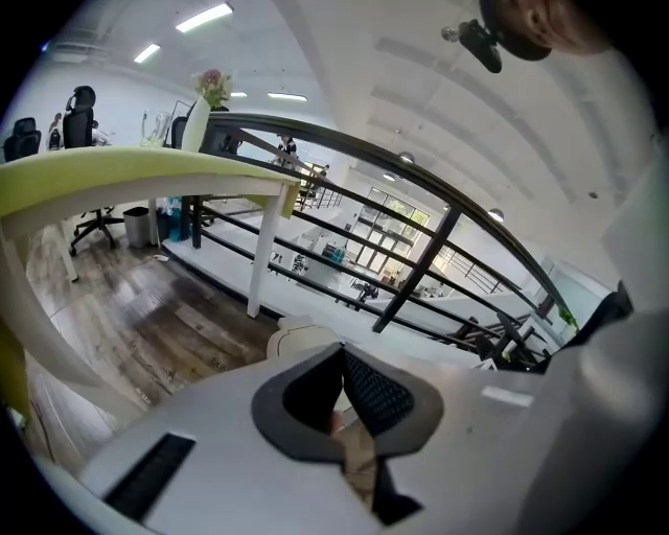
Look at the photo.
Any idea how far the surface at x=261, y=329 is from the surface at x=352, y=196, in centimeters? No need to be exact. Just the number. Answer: 82
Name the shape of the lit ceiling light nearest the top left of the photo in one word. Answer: Rectangular
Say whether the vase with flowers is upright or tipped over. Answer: The vase is standing upright.
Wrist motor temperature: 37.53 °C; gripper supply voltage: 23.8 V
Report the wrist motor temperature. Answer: 37.53 °C
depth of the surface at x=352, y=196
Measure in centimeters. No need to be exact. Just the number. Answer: 67
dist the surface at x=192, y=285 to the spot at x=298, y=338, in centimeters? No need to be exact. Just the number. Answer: 88
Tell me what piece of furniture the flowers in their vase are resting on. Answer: The vase of flowers is on the table with the yellow-green top.
